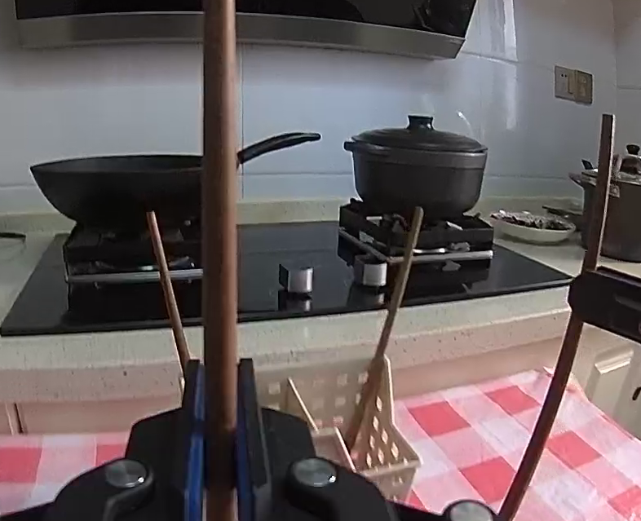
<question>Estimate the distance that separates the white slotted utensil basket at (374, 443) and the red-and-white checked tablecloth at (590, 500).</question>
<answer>~249 millimetres.</answer>
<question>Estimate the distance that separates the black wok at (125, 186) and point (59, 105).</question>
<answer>~443 millimetres.</answer>
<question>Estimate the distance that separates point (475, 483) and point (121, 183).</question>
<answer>~514 millimetres.</answer>
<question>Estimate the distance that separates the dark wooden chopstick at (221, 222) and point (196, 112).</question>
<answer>~943 millimetres.</answer>
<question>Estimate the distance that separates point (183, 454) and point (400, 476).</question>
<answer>~256 millimetres.</answer>
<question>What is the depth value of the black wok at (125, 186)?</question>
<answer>~576 millimetres.</answer>
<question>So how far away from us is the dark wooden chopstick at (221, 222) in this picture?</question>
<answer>~92 millimetres.</answer>
